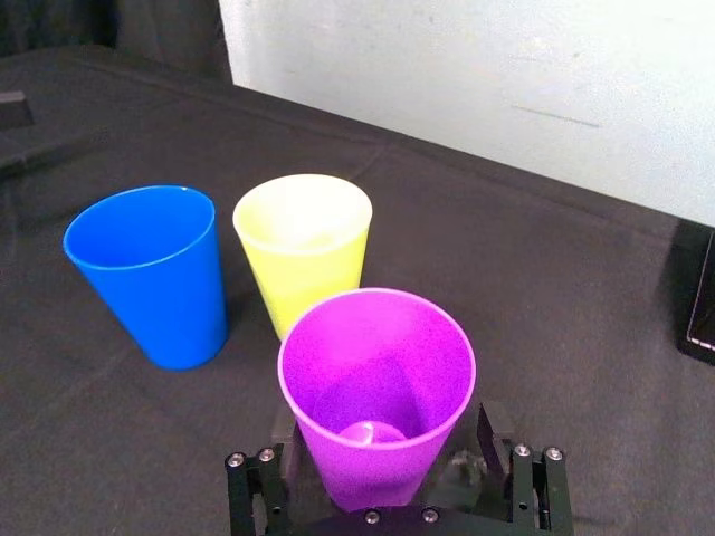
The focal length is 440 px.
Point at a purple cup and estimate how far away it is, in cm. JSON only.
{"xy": [378, 367], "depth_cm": 19.0}
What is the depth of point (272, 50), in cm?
83.9
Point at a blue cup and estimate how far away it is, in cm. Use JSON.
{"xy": [142, 245], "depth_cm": 23.0}
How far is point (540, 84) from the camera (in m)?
0.589
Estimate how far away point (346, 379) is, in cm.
19.0
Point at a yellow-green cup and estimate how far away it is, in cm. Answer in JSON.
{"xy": [302, 226], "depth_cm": 24.0}
